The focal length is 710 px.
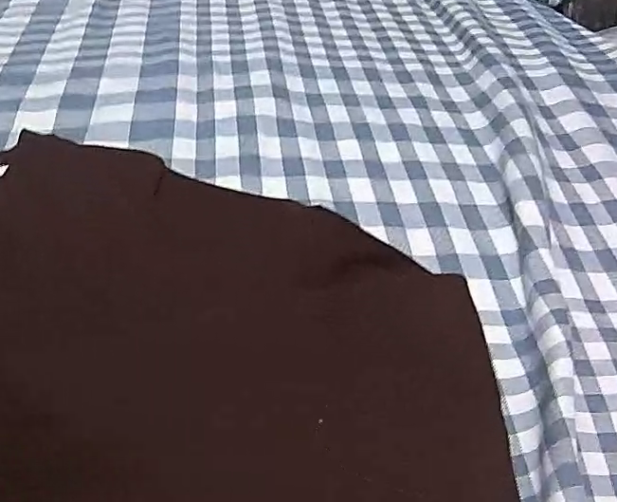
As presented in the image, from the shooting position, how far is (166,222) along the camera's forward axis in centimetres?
41.4

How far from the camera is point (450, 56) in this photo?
2.249ft

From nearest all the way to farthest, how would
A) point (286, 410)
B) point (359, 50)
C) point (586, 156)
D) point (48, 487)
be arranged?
point (48, 487) < point (286, 410) < point (586, 156) < point (359, 50)

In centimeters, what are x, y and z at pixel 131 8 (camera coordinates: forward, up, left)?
(69.1, 25.6, 17.7)

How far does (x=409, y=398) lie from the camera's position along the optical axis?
12.44 inches

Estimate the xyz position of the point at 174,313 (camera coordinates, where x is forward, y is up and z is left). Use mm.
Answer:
(357, -31, 68)

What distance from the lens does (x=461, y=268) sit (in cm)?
43.2

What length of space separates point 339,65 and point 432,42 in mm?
132

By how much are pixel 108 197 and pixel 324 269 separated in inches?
5.67

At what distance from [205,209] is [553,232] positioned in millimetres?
230

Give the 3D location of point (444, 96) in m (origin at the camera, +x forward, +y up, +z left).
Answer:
(0.615, 0.139, -0.121)

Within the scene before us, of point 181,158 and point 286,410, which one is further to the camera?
point 181,158

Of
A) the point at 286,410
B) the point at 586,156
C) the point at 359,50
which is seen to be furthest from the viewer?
the point at 359,50

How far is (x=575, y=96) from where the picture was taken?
0.647 m

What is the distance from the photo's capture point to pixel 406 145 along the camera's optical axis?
1.758ft

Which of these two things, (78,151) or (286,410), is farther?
(78,151)

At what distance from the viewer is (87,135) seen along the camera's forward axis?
49.5 centimetres

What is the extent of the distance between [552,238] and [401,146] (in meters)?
0.139

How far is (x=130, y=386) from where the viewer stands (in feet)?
1.043

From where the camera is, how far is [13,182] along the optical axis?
1.408 ft

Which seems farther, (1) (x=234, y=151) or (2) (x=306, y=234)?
(1) (x=234, y=151)

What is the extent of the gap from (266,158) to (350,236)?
12.8 cm

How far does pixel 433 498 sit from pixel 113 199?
264 mm
